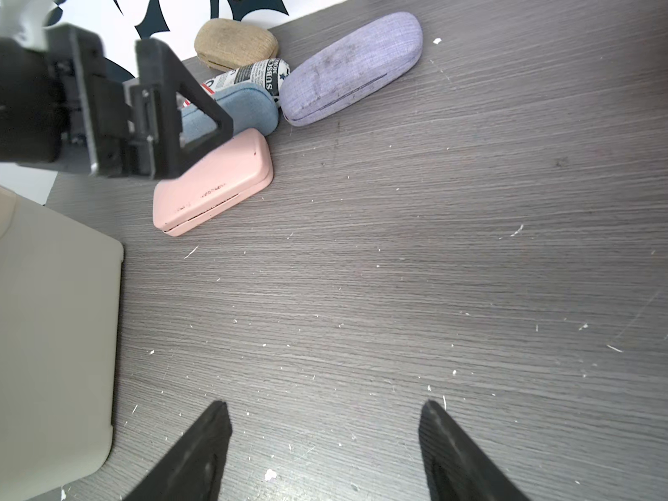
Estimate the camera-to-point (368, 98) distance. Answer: 31.5cm
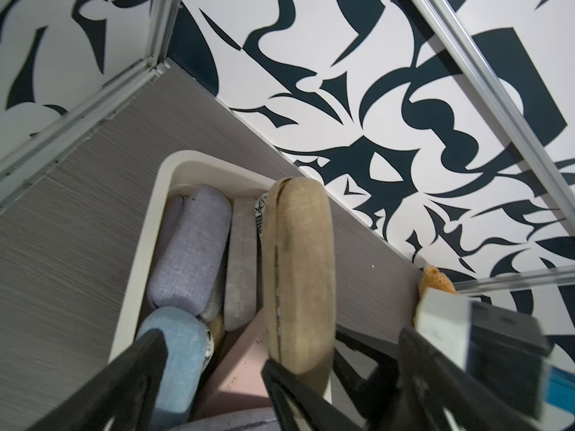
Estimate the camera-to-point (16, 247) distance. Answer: 28.3cm
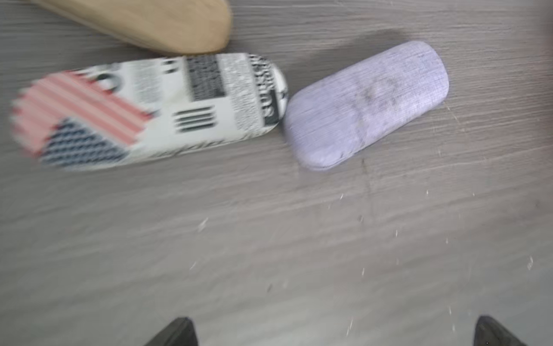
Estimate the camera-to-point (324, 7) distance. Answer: 27.3cm
